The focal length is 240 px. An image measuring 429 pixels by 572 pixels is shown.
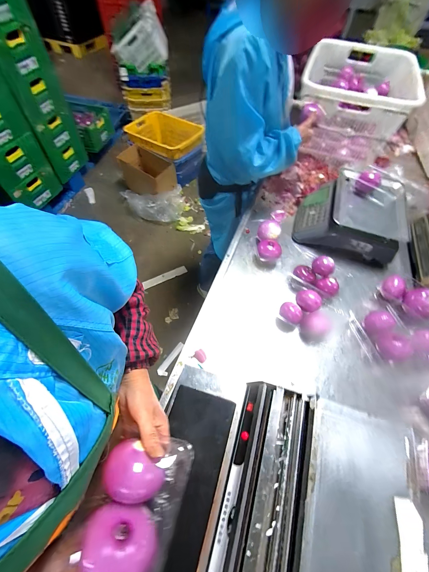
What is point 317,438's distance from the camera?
419 millimetres

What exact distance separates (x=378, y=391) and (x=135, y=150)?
1.995 meters

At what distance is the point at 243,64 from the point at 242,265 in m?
0.514

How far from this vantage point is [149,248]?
5.599 feet

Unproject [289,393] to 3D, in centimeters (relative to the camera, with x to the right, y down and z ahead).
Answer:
(14.3, 20.8, 45.6)

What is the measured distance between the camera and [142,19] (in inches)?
62.78

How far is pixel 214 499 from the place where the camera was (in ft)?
1.306

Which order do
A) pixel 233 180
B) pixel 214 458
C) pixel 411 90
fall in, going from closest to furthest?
pixel 214 458 < pixel 233 180 < pixel 411 90

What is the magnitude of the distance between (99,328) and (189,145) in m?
1.854

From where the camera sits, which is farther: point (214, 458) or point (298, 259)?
point (298, 259)

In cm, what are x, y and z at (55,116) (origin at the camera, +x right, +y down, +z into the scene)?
(-103.1, -108.9, 155.0)

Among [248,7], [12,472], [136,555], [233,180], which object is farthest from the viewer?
[233,180]

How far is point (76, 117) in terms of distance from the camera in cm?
190.9

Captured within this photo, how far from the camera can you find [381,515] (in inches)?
14.16

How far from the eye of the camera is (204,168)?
6.122 feet

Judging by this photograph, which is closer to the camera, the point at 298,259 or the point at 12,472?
the point at 12,472

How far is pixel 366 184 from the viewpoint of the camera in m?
0.906

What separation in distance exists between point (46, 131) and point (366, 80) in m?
1.885

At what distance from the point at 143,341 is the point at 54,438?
22.5 centimetres

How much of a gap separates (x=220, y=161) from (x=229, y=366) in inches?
27.66

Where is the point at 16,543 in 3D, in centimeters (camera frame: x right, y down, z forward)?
(-16.6, 21.6, 17.8)

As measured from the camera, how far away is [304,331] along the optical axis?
2.294 ft

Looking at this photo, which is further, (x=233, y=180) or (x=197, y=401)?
(x=233, y=180)
